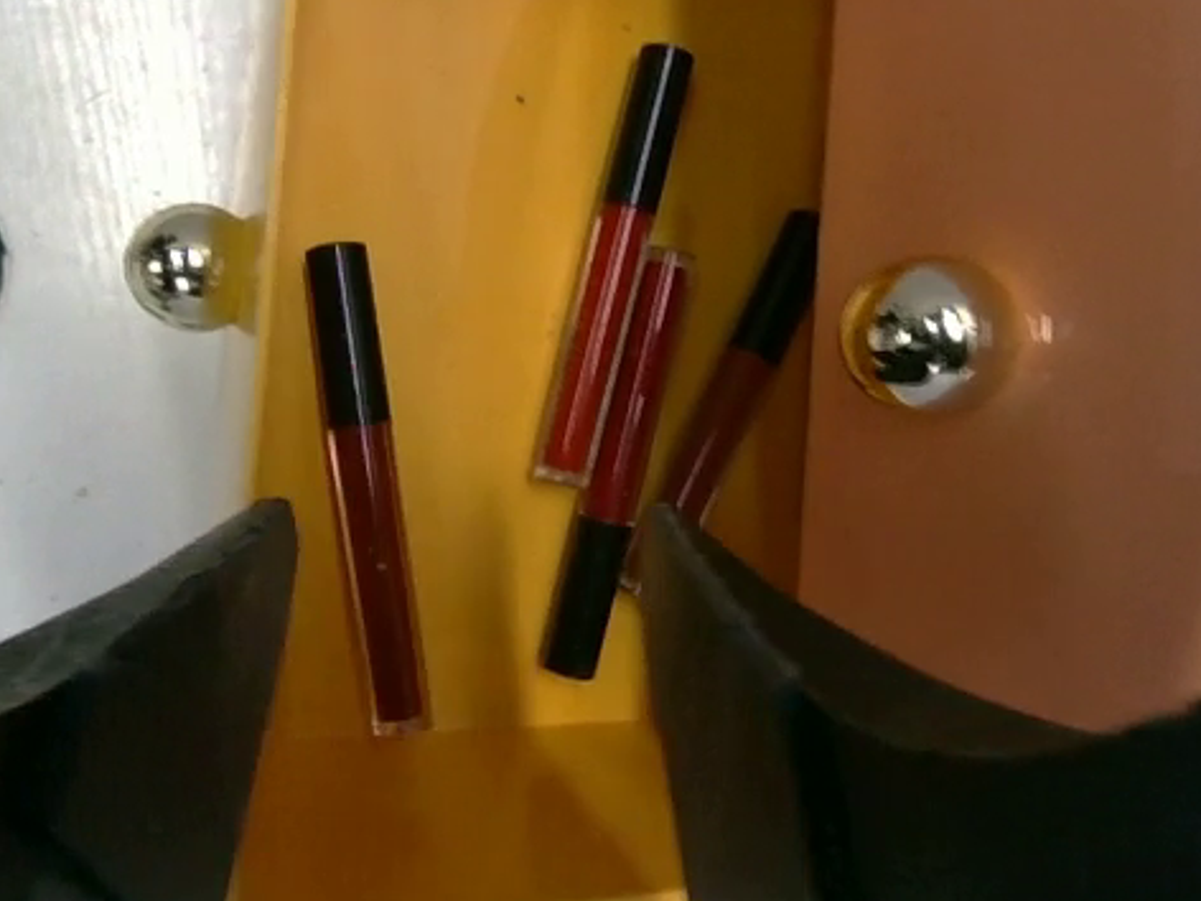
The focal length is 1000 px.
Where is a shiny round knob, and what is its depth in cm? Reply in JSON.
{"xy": [927, 321], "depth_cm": 13.3}
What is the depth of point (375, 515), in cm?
21.3
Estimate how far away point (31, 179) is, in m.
0.289
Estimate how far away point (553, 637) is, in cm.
23.7
